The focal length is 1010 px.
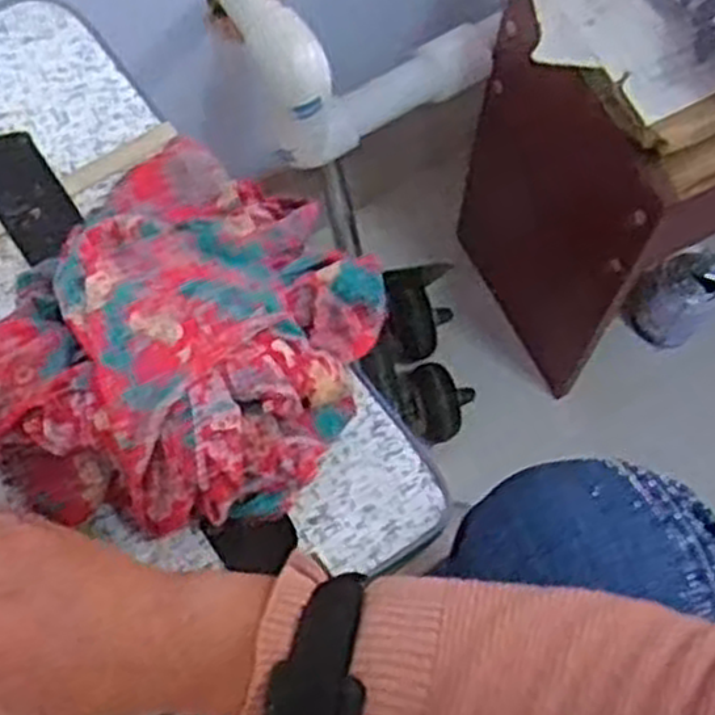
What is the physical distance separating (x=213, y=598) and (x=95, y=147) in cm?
28.5

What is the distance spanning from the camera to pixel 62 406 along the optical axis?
418mm

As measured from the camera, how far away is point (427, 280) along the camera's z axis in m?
0.918

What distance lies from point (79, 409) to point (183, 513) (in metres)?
0.062

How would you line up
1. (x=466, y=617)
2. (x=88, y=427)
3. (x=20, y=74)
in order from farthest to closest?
(x=20, y=74)
(x=88, y=427)
(x=466, y=617)

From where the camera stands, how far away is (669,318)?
0.934 metres

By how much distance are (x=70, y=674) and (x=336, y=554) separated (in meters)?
0.142

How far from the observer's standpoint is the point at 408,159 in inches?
39.30

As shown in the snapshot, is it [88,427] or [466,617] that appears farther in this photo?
[88,427]

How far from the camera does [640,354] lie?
992 millimetres

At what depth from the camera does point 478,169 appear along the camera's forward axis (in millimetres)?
922

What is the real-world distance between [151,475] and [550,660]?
180mm

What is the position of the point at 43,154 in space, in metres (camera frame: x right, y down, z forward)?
(-0.170, -0.109, 0.556)

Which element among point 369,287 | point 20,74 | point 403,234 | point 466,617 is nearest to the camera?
point 466,617

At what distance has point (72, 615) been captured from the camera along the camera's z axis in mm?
377

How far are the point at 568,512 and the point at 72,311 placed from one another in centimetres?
23.0

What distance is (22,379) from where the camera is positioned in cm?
42.9

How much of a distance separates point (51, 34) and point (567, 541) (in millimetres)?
406

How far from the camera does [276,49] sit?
2.244ft

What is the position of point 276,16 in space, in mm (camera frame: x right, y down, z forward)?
(-53, -219, 676)

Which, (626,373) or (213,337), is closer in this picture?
(213,337)

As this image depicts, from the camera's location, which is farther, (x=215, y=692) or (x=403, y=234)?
(x=403, y=234)

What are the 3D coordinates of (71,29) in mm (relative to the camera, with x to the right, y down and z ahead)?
(-164, -186, 594)
